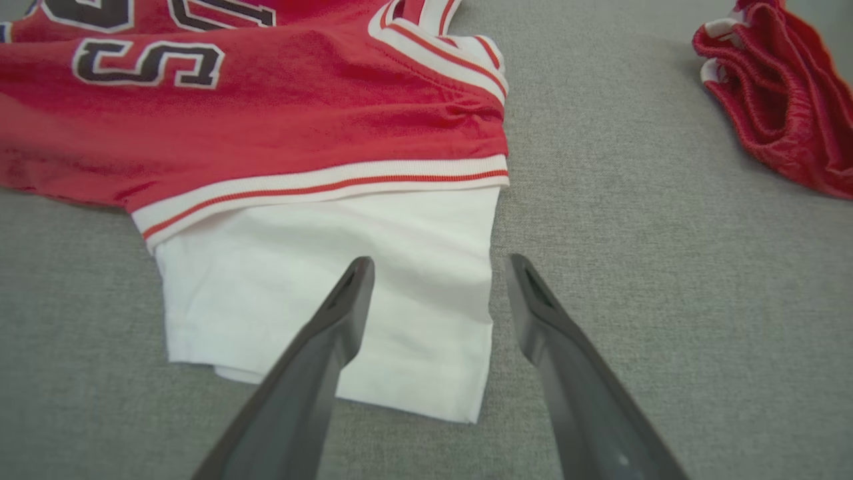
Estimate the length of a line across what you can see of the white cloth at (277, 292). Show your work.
Real size ≈ 12.7 cm
Edges: (163, 287), (487, 304)
Size in the image = √((487 − 163)² + (304 − 287)²) = 324 px
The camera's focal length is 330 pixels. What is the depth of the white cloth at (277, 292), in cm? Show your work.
Distance = focal length × real size / size in the image = 330 × 12.7 / 324 = 12.9 cm
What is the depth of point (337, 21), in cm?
21.8
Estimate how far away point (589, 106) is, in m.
0.198
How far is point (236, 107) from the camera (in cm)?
16.7
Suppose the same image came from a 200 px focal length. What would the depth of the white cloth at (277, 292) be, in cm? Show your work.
Distance = focal length × real size / size in the image = 200 × 12.7 / 324 = 7.8 cm
